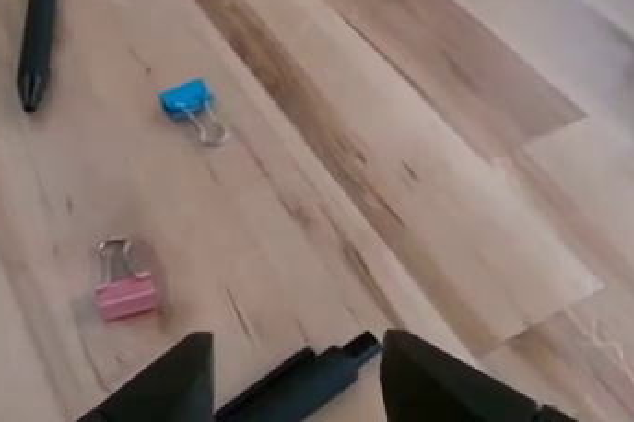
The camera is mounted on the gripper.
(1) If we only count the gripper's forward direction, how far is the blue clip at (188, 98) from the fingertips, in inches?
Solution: 3.9
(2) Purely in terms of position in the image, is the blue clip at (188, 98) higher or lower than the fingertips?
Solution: higher
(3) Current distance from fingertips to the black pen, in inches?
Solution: 1.1
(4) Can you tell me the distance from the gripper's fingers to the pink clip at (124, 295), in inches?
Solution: 2.4
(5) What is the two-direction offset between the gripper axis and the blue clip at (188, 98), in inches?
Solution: left by 1.2; up by 1.4
